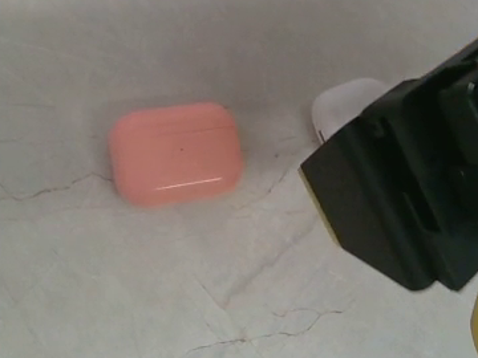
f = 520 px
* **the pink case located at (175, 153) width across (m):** 0.059
